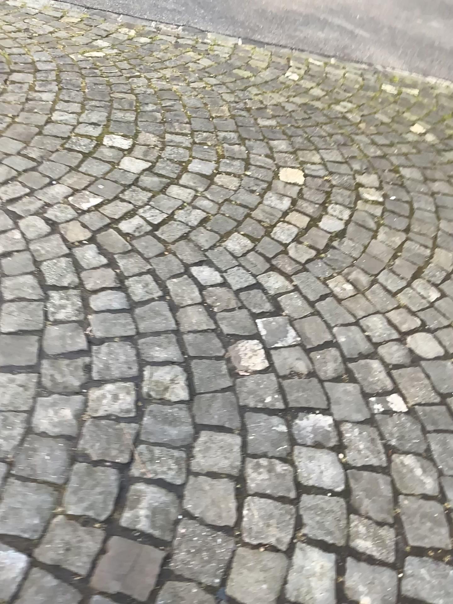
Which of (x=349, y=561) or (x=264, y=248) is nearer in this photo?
(x=349, y=561)

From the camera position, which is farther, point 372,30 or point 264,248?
point 372,30

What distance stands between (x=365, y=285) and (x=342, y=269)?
9cm

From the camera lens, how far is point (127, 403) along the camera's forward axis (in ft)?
3.57

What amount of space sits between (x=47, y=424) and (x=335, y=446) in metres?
0.61

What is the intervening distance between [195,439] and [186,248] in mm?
636

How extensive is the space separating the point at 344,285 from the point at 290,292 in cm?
19

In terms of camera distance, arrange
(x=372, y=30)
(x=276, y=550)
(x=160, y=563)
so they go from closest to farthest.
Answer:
(x=160, y=563) → (x=276, y=550) → (x=372, y=30)

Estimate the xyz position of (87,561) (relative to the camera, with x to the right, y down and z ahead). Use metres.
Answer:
(-0.23, 0.45, 0.85)

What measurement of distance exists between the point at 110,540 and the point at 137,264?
0.74 m

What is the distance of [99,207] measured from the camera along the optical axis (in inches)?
61.0

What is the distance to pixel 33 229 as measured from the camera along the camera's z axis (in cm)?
142

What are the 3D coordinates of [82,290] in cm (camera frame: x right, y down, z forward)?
(-37, -1, 129)

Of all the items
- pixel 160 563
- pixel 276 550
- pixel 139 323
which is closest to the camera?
pixel 160 563

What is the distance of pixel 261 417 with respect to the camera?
1.12 meters

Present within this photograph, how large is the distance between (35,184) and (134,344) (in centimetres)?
71

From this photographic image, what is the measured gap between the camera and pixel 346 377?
126 centimetres

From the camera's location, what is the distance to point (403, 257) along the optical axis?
1.67 metres

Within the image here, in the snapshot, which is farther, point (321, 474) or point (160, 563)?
point (321, 474)

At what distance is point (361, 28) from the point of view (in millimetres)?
3518

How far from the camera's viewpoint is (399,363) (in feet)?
4.35

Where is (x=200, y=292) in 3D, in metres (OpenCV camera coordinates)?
(-0.07, -0.01, 1.37)

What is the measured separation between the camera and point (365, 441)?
1129mm
